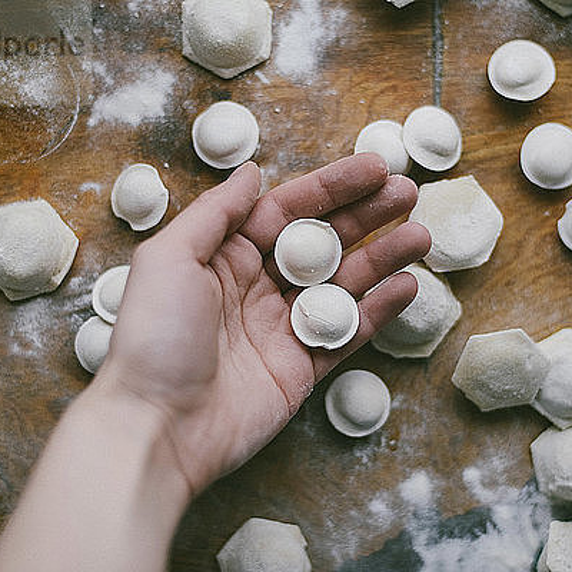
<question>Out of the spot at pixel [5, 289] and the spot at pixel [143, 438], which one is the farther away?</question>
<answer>spot at pixel [5, 289]</answer>
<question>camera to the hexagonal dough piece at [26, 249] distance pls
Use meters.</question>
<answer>0.54</answer>
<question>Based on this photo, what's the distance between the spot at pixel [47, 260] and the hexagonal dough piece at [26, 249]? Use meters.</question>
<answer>0.01</answer>
